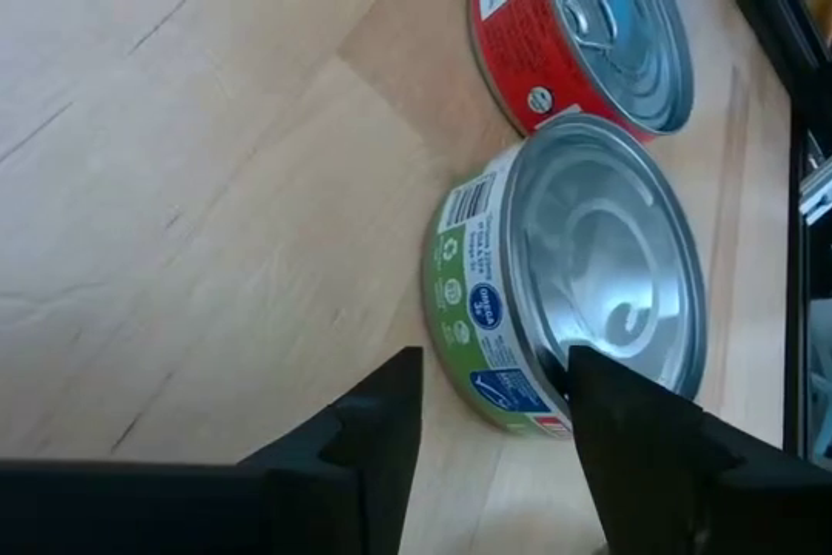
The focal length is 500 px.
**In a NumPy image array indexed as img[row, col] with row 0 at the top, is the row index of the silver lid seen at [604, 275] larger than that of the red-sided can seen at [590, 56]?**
yes

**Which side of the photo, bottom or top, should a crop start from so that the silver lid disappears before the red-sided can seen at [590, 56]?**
bottom

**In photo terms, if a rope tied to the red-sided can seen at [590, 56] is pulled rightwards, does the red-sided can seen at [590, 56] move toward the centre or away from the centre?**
away from the centre

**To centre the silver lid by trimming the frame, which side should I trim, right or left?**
left

